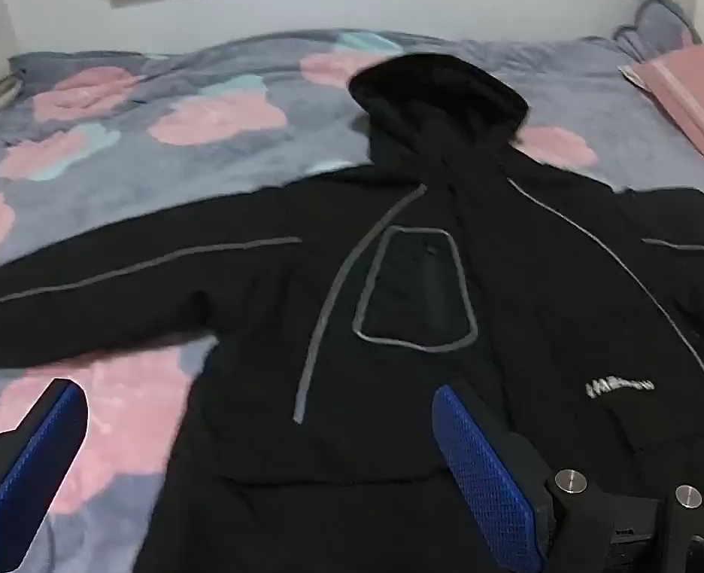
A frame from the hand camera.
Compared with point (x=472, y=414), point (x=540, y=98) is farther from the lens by 69.5 centimetres.
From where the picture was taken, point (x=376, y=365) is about 36.7 centimetres away.
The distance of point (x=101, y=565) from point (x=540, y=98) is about 94.4 centimetres.
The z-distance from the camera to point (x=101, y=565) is 23.7 centimetres.
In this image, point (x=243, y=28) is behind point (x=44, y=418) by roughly 87.5 centimetres.
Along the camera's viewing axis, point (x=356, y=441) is 31.0 centimetres out.
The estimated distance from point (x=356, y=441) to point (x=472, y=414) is 22.5 centimetres.
